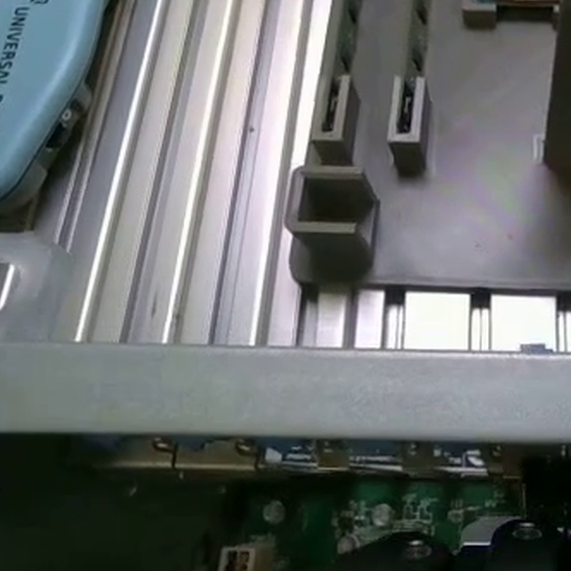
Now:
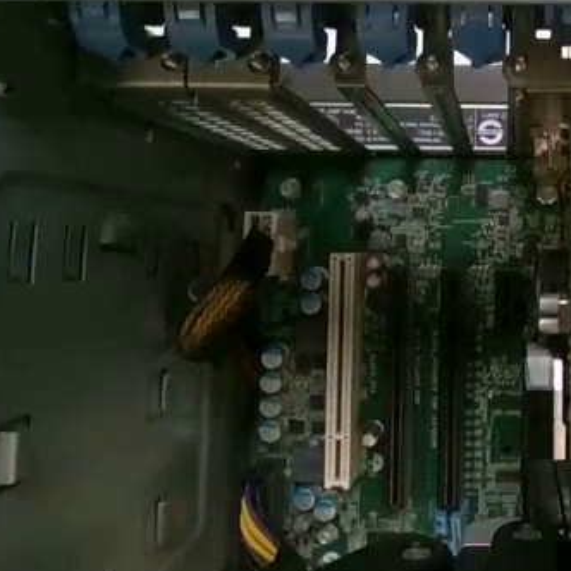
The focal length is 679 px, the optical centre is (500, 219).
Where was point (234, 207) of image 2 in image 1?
[213, 535]
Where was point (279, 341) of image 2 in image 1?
out of view
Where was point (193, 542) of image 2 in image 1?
out of view
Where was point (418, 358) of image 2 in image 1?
out of view
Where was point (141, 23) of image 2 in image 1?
hidden
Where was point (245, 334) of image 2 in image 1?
out of view
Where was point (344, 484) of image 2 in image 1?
out of view
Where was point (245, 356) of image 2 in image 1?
out of view
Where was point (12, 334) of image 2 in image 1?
out of view
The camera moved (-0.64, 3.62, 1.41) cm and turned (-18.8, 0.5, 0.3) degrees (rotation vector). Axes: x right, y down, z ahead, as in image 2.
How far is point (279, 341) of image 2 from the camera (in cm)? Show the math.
Match in image 1: out of view, so can't triangulate
Depth by eye ~ 26.1 cm
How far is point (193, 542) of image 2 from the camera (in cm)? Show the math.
Match in image 1: out of view, so can't triangulate
Depth by eye ~ 22.4 cm
